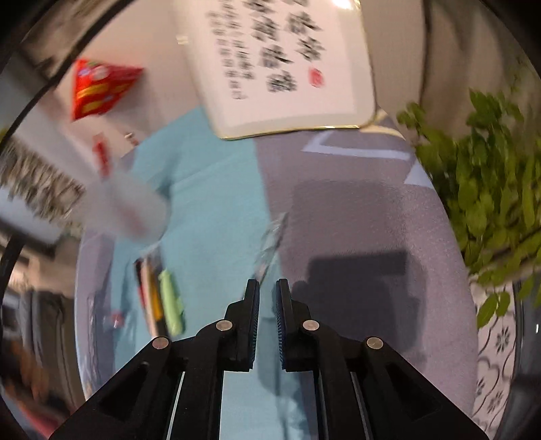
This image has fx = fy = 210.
Quick one: depth of the cup at (125, 210)? In cm, please. Round it.

17 centimeters

Quick one: depth of the green highlighter at (171, 301)? In cm, please. Round it.

17 centimeters

Quick one: depth of the spot at (387, 295)? In cm, please. Round it.

13 centimeters

Quick one: depth of the spot at (375, 286)? In cm, please. Round it.

13 centimeters

